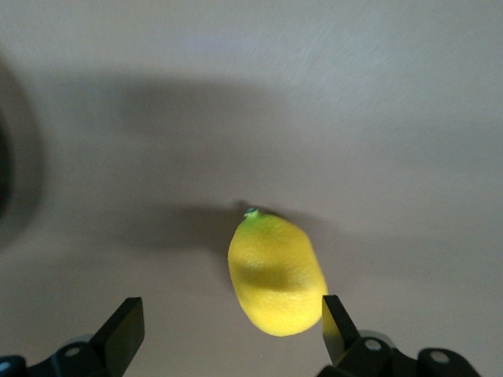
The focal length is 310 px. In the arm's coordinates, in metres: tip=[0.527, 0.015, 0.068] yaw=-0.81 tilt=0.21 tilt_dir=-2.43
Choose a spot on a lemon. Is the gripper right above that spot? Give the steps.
Lemon: pixel (277, 275)
Where the gripper would land: (235, 275)
Error right in the image ≈ 0.025 m
Error up in the image ≈ 0.006 m
Image right, in the arm's axes = (cos(yaw), sin(yaw)) = (cos(-0.81), sin(-0.81)) = (0.689, -0.724)
Image up, in the arm's axes = (-sin(yaw), cos(yaw)) = (0.724, 0.689)
Move = error right × image right + error up × image up = 0.025 × (0.689, -0.724) + 0.006 × (0.724, 0.689) = (0.022, -0.014) m
Goal = tip + move = (0.527, 0.015) + (0.022, -0.014) = (0.549, 0.001) m
Distance to move = √(0.022² + (-0.014)²) = 0.026 m
Lined up (within 0.02 m)? 0.026 ≥ 0.02, so no
